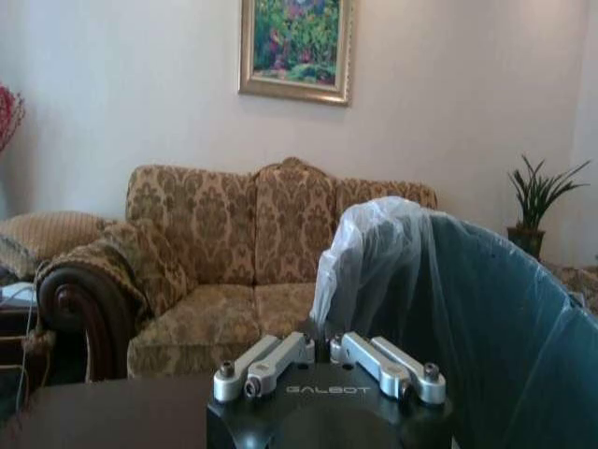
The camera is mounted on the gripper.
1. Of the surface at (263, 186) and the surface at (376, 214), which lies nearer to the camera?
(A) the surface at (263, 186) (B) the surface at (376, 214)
B
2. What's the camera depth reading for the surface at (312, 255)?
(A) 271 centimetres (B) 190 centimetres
B
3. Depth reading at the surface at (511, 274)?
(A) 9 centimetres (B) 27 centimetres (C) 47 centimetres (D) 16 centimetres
B
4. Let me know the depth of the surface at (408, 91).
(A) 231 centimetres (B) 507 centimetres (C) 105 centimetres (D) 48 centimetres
A
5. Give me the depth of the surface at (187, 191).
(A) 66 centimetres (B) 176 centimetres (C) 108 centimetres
B
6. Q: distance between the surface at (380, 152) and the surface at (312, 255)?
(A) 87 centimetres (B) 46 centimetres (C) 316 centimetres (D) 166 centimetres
A
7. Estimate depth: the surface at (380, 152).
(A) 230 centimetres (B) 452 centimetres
A
